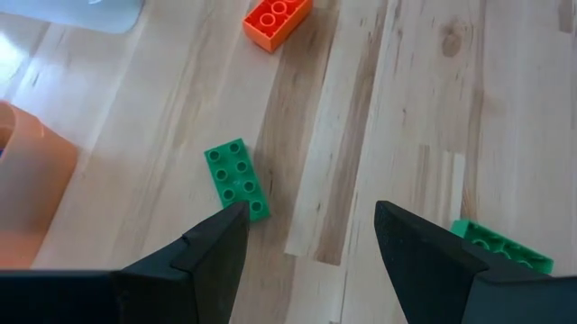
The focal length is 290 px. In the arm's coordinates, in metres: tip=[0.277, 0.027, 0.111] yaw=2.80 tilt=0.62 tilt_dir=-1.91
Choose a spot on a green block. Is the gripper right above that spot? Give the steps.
Green block: at (235, 178)
Going straight down, the gripper lands at: (305, 232)
Error right in the picture: about -0.052 m
Error up in the picture: about 0.039 m
Picture right, in the arm's axes = (cos(yaw), sin(yaw)) = (cos(2.80), sin(2.80)) = (-0.942, 0.335)
Picture up, in the arm's axes = (-sin(yaw), cos(yaw)) = (-0.335, -0.942)
Move = error right * picture right + error up * picture up = -0.052 * (-0.942, 0.335) + 0.039 * (-0.335, -0.942) = (0.036, -0.054) m
Goal = tip + move = (0.277, 0.027) + (0.036, -0.054) = (0.313, -0.027) m
Distance to move = sqrt(0.036^2 + (-0.054)^2) = 0.065 m
Lined up (within 0.02 m)? 0.065 >= 0.02, so no
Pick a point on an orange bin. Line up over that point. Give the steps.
Orange bin: at (39, 154)
Going straight down, the gripper lands at: (305, 232)
Error right in the picture: about -0.186 m
Error up in the picture: about 0.051 m
Picture right, in the arm's axes = (cos(yaw), sin(yaw)) = (cos(2.80), sin(2.80)) = (-0.942, 0.335)
Picture up, in the arm's axes = (-sin(yaw), cos(yaw)) = (-0.335, -0.942)
Move = error right * picture right + error up * picture up = -0.186 * (-0.942, 0.335) + 0.051 * (-0.335, -0.942) = (0.158, -0.110) m
Goal = tip + move = (0.277, 0.027) + (0.158, -0.110) = (0.435, -0.083) m
Distance to move = sqrt(0.158^2 + (-0.110)^2) = 0.193 m
Lined up before moving (within 0.02 m)? 0.193 >= 0.02, so no
